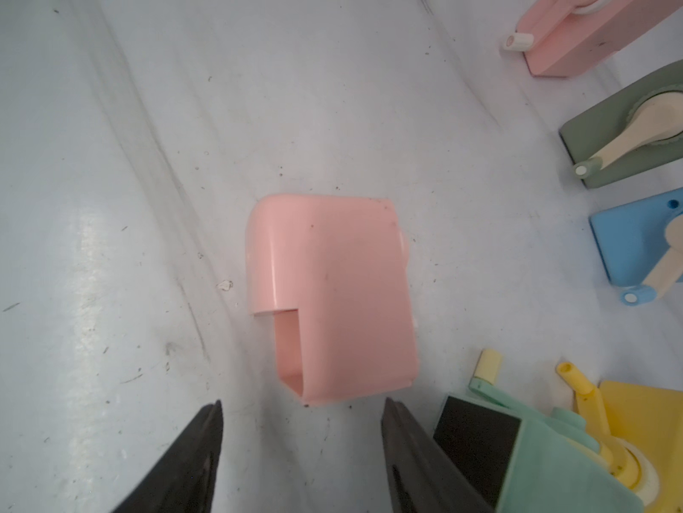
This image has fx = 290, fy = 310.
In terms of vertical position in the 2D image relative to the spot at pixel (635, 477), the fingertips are further up.
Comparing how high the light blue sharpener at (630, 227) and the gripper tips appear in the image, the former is higher.
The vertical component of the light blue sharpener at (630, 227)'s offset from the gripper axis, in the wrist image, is 0.012m up.
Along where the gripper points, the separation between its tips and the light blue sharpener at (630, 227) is 0.136m.
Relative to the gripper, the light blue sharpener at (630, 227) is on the right.
